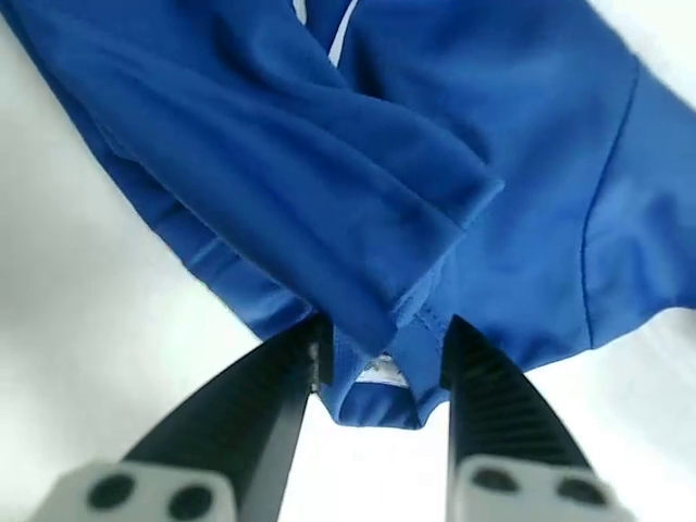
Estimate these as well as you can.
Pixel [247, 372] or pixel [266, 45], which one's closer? pixel [247, 372]
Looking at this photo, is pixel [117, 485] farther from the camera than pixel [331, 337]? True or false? false
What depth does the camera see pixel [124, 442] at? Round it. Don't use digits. seven inches
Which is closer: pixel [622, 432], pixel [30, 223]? pixel [30, 223]
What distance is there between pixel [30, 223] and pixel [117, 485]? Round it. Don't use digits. five inches
